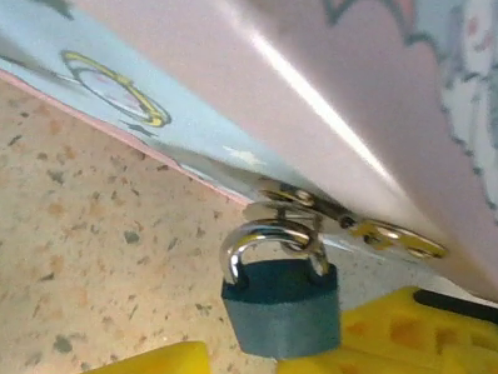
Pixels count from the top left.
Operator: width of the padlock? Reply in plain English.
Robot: A gripper closing on the padlock needs an opening of about 2.3 centimeters.
